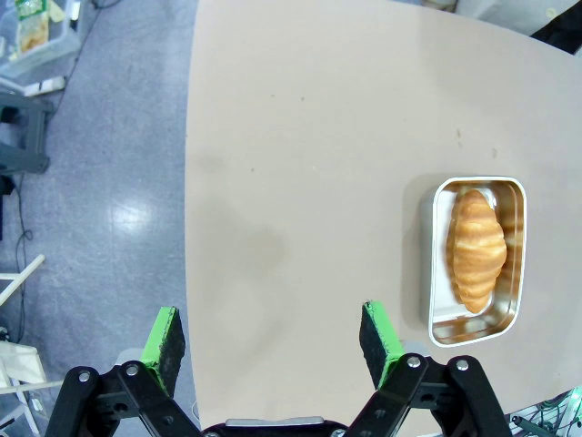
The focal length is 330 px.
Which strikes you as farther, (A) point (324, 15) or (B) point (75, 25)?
(B) point (75, 25)

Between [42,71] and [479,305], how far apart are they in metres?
1.792

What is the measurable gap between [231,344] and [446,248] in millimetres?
283

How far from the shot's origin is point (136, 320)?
1264 mm

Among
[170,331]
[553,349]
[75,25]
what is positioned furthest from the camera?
[75,25]

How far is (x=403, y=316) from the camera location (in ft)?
1.227

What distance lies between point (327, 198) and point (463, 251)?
0.165m

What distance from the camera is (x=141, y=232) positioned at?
3.993 ft

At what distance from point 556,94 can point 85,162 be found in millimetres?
1496

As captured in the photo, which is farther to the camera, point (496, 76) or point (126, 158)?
point (126, 158)

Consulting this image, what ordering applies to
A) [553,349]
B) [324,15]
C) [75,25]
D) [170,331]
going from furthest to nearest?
[75,25] → [553,349] → [324,15] → [170,331]

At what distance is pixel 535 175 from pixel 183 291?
1.199 meters

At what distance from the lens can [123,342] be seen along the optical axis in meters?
1.281

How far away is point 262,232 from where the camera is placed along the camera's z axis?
1.189ft

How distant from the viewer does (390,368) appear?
10.2cm

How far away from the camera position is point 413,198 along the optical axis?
35.8cm

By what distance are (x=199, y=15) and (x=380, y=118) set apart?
0.249 metres

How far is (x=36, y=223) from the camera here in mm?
1217

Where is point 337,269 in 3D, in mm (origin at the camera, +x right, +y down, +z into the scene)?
(61, 49, 367)

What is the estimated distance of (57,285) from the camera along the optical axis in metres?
1.253

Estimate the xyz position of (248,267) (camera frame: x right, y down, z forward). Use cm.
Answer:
(-3.9, 4.7, 36.7)

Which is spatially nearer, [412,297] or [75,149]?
[412,297]

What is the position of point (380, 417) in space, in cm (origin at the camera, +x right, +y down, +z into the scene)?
(2.5, 5.0, 7.3)
